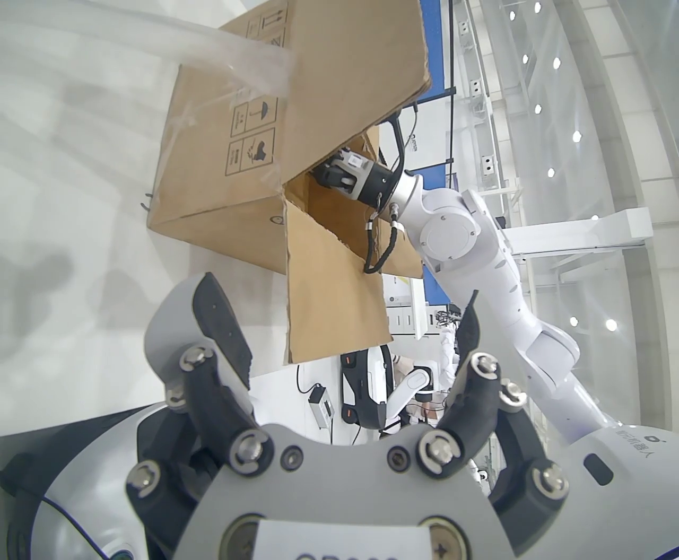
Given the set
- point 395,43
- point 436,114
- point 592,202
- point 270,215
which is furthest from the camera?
point 592,202

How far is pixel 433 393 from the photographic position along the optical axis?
2085 millimetres

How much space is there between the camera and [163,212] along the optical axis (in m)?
0.237

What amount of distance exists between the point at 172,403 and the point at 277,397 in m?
1.467

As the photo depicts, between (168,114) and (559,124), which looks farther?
(559,124)

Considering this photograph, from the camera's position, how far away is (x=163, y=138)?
0.264m

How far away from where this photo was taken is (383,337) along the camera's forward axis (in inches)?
15.26

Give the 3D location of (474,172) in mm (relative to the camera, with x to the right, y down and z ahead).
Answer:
(2894, -2439, 5658)

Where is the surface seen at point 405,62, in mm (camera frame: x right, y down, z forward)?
(29, -109, 122)

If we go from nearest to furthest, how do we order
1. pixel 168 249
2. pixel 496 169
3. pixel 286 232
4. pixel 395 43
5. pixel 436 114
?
pixel 395 43 < pixel 286 232 < pixel 168 249 < pixel 436 114 < pixel 496 169

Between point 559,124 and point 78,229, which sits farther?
point 559,124

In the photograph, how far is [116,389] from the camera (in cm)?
21.0

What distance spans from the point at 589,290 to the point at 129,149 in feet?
22.343

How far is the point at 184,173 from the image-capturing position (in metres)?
0.235

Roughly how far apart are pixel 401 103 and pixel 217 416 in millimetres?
147

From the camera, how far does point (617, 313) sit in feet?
13.418

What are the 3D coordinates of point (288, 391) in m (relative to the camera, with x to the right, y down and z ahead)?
(-0.336, 0.650, 1.469)

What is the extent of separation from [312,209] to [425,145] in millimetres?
3675

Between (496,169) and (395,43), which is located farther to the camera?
(496,169)

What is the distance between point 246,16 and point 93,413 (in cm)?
40.2

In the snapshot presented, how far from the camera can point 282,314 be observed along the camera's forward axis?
44.0cm

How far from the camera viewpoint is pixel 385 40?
0.134 metres

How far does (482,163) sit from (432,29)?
4252 millimetres
